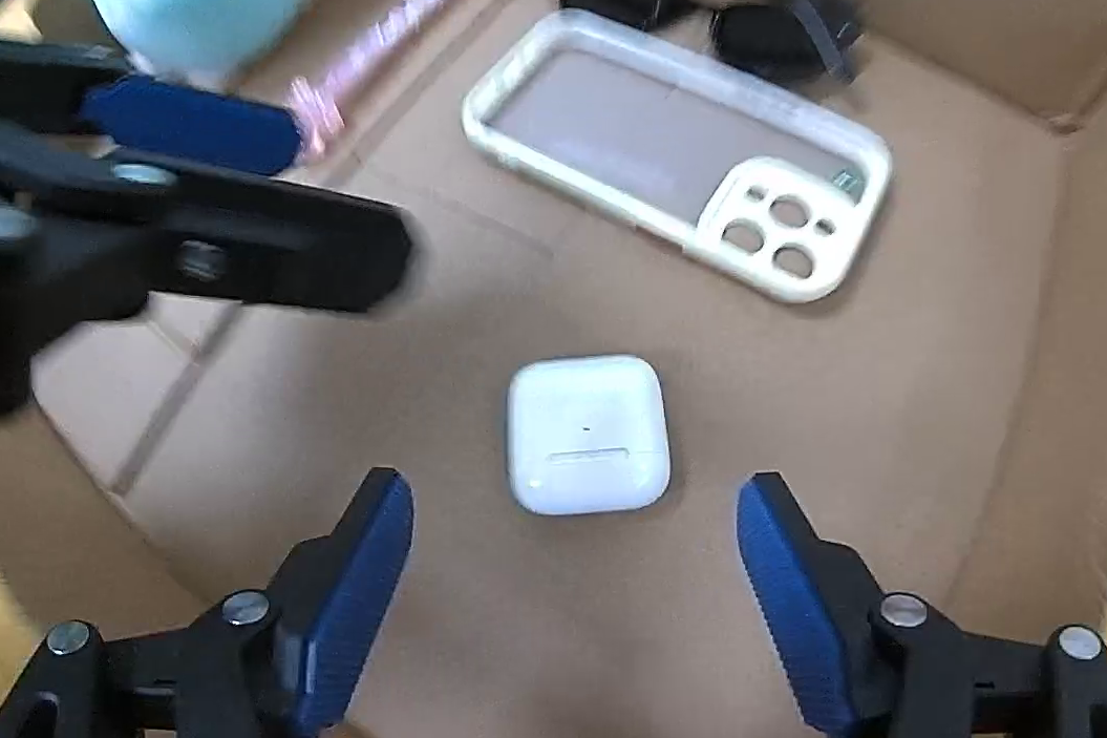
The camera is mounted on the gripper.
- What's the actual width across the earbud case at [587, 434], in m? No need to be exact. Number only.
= 0.05
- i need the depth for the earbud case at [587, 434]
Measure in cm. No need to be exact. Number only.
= 17
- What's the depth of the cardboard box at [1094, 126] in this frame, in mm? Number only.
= 190
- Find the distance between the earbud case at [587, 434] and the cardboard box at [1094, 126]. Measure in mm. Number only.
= 234
